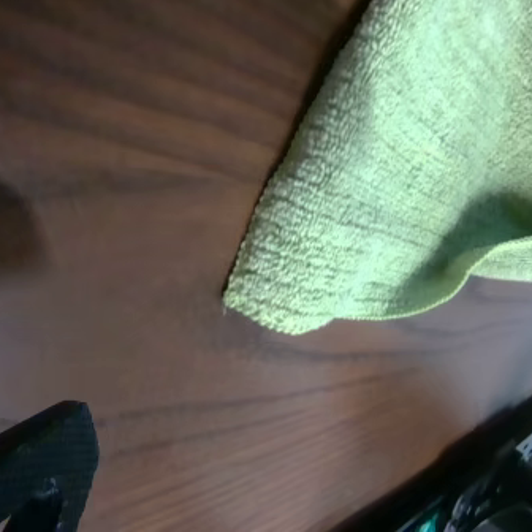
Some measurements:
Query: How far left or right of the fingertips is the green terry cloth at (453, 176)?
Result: Right 0.057 m
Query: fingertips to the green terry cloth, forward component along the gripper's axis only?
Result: Roughly 0.145 m
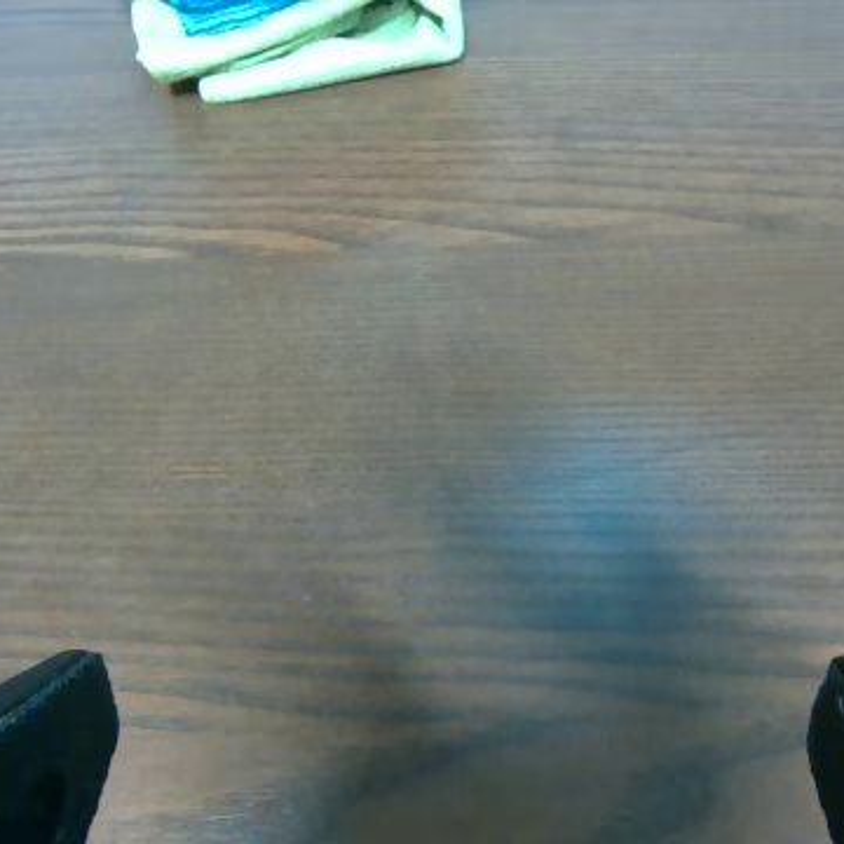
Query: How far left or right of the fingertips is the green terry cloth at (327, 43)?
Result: Left 0.062 m
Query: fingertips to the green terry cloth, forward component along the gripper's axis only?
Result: Roughly 0.337 m
